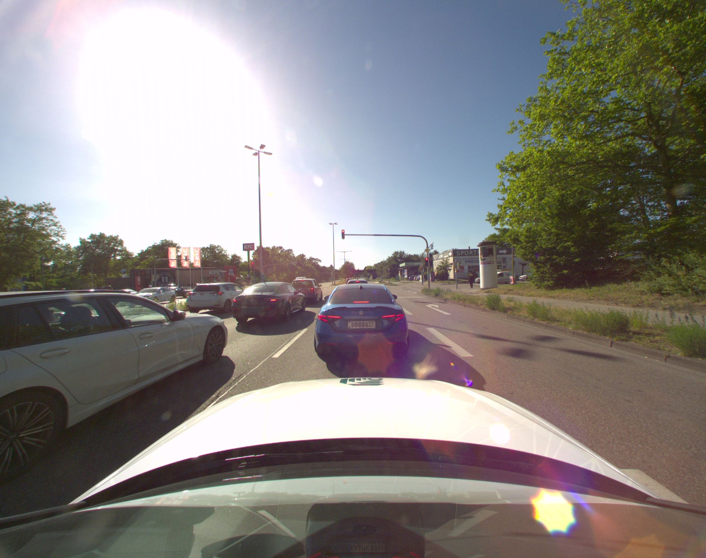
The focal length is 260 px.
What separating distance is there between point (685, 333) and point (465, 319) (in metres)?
5.38

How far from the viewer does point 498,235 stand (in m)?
79.5

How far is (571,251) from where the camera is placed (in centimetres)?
1349

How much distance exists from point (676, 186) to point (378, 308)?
14996 mm

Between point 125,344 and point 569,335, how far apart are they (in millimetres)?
9040

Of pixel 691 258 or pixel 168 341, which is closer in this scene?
pixel 168 341

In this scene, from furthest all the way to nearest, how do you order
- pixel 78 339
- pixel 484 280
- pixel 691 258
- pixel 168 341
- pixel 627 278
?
pixel 484 280
pixel 627 278
pixel 691 258
pixel 168 341
pixel 78 339

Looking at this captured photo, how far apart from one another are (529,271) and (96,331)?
1900cm

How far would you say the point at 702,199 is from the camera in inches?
383

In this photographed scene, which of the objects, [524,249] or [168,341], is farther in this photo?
[524,249]

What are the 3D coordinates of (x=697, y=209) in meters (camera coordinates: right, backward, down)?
(12.75, -9.93, -2.51)

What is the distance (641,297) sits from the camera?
389 inches

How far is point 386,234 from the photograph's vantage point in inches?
972

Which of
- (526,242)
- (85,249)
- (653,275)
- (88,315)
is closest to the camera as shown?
(88,315)

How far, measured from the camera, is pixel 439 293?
1960cm

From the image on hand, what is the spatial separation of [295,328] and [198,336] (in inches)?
146

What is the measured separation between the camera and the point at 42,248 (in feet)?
71.4

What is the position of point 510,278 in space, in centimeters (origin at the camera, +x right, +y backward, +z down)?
(1837, -3177, 8)

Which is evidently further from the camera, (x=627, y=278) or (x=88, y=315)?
(x=627, y=278)

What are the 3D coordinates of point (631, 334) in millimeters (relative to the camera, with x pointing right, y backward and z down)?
(6039, -5829, 1236)

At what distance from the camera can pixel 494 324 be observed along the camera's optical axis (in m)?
8.64

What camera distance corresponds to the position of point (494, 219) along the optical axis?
24.6 meters

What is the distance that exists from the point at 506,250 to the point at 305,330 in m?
57.4
